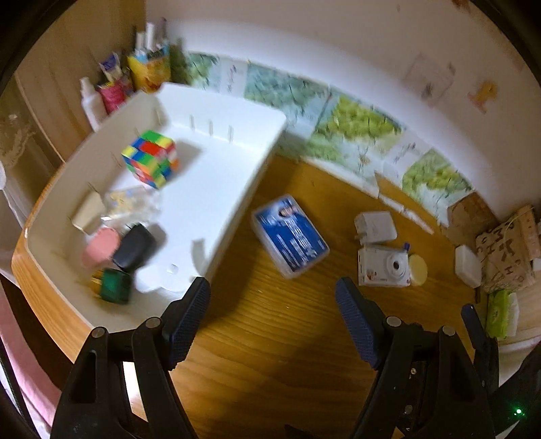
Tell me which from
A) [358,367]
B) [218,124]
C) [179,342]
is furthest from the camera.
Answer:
[218,124]

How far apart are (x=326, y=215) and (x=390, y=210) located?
0.440 feet

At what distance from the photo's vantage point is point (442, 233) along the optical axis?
0.332 metres

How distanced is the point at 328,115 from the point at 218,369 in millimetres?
423

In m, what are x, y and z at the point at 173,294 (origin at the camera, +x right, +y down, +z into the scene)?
(-0.112, 0.079, 0.212)

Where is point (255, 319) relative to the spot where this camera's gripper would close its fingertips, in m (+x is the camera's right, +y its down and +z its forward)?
(-0.018, 0.072, 0.089)

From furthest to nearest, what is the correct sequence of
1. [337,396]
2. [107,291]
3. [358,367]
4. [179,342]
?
[358,367] → [337,396] → [107,291] → [179,342]

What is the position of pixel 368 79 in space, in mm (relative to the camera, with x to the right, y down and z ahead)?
(152, -230, 240)

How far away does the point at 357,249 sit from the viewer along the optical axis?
280 mm

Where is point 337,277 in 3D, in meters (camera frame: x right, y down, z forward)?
(0.088, 0.067, 0.257)

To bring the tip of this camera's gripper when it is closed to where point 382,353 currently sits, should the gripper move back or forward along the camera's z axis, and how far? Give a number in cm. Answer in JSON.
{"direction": "back", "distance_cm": 7.2}

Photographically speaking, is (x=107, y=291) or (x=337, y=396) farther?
(x=337, y=396)

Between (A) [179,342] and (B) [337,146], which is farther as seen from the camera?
(B) [337,146]

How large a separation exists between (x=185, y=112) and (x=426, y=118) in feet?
1.329

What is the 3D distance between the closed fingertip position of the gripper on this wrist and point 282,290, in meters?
0.117

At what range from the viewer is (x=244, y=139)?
0.301 metres

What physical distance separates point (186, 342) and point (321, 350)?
20.0 cm

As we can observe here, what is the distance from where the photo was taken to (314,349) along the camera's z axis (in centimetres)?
21.5

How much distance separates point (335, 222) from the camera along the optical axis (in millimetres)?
291

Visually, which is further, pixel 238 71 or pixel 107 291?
pixel 238 71

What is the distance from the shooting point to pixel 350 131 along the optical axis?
0.342 metres

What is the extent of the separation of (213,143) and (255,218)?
0.163 meters

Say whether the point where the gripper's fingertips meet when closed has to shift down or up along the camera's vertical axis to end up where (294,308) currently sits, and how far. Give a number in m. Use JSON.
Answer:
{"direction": "down", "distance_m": 0.063}

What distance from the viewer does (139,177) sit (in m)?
0.248

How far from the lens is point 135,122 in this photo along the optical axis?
0.828 feet

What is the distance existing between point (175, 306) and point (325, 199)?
266mm

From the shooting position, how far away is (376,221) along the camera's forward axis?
274mm
